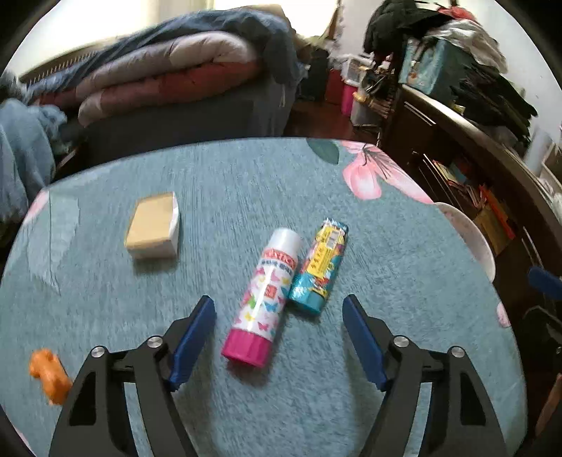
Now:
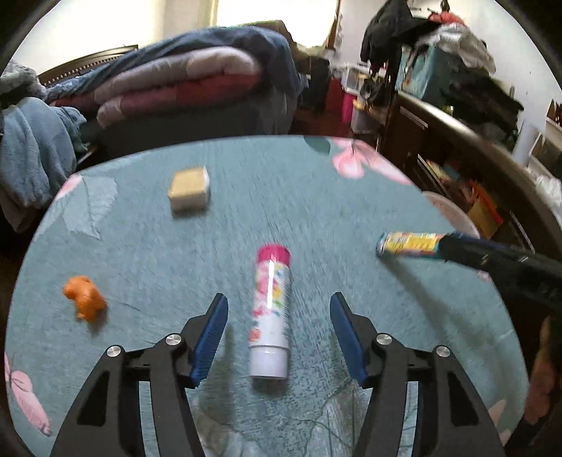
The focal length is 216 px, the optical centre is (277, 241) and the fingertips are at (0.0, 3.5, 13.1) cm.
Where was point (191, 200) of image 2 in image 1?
[153, 250]
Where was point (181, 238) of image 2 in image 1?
[144, 305]
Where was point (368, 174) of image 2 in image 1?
[386, 192]
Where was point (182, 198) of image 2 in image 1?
[142, 249]
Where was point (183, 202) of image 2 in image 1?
[144, 253]
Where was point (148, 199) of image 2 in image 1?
[108, 236]
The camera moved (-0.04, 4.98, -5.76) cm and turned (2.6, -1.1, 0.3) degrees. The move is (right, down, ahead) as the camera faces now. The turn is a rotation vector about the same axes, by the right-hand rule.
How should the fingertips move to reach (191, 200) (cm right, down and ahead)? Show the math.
Match in image 1: (153, 250)
Lens distortion: too large to triangulate
Estimated depth ≈ 18.7 cm
Right of the camera ≈ -8.0 cm
Down from the camera ≈ -3.8 cm
From the fingertips = (right, down, depth) - fingertips = (-8.0, -3.8, 18.7) - (0.0, 3.5, 13.1) = (-8.0, -7.3, 5.6) cm
If I closed now, would that point be between the fingertips? no
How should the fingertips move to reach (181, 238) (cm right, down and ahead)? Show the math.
Match in image 1: (144, 305)
Lens distortion: too large to triangulate
Estimated depth ≈ 17.2 cm
Right of the camera ≈ -8.2 cm
Down from the camera ≈ -0.3 cm
From the fingertips = (right, down, depth) - fingertips = (-8.2, -0.3, 17.2) - (0.0, 3.5, 13.1) = (-8.2, -3.8, 4.1) cm
If I closed now, would that point be between the fingertips? no
